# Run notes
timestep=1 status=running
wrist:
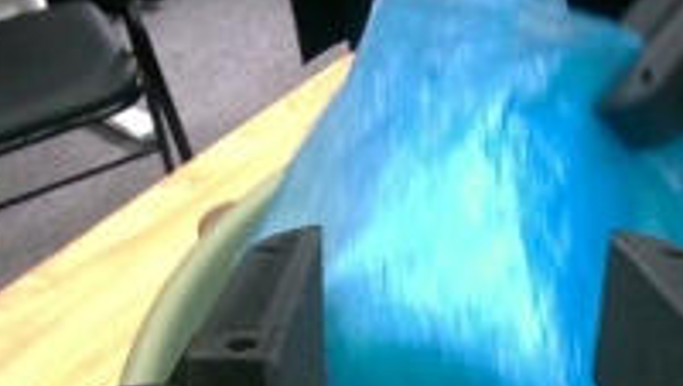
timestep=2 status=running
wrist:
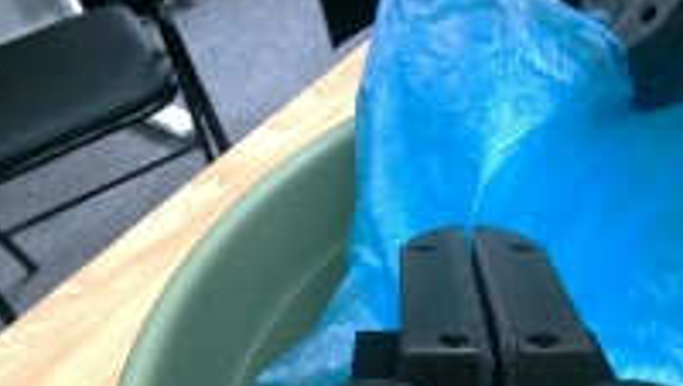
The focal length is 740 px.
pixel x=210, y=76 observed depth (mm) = 2030
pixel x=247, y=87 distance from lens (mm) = 1943
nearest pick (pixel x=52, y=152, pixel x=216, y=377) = pixel x=216, y=377
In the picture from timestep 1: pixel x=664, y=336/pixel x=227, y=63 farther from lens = pixel x=227, y=63
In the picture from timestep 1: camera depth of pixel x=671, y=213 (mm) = 159
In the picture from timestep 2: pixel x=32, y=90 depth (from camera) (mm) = 1176
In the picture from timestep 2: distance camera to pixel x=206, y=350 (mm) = 176
